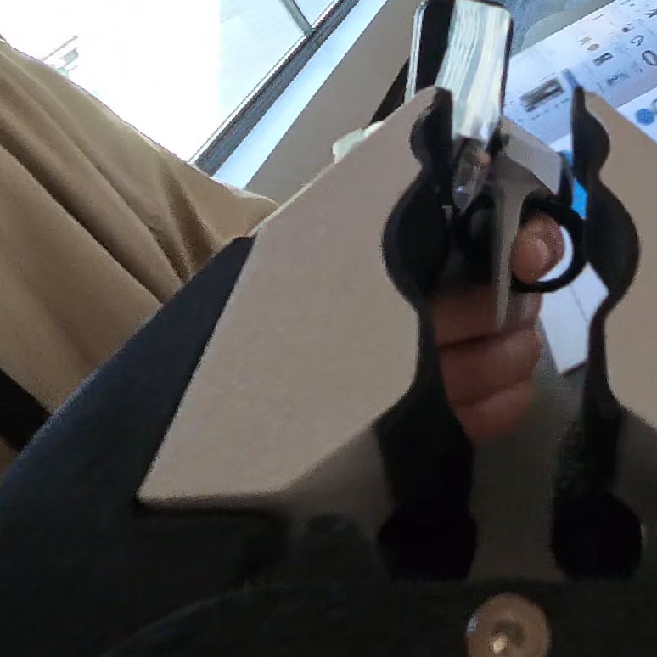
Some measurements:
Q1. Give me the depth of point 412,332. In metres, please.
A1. 0.082

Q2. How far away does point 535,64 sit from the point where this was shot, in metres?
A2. 0.556

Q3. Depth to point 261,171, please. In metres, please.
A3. 2.222

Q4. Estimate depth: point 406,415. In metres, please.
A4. 0.075

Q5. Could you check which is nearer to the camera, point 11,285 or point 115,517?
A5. point 115,517

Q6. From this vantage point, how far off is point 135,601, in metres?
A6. 0.068

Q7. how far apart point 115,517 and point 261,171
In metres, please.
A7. 2.215

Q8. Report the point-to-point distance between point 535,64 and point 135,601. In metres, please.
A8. 0.582

